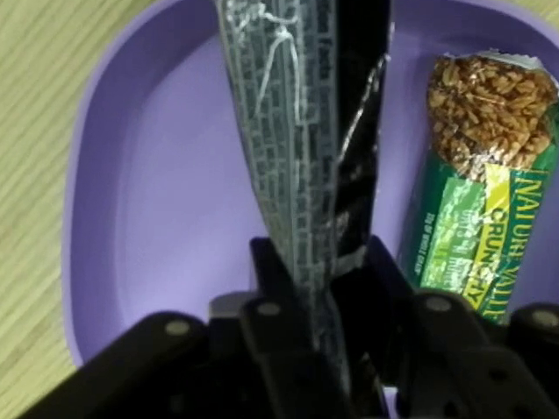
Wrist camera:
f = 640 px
Query: How far would I have to move to get from the dark snack bar located at <283, 103> to the purple dish located at <168, 191> in a straight line? Write numbers in words.
Result: Twelve centimetres.
Query: At what distance from the camera does the dark snack bar located at <283, 103> appear? Write numbers in words.
Result: Fourteen centimetres.
Query: Tell me the distance from the viewpoint to the purple dish located at <168, 191>. Write numbers in words.
Result: Twenty-five centimetres.
Query: Along the viewing direction, how far away is the point at <498, 383>? Write numbers in words.
Result: Ten centimetres.
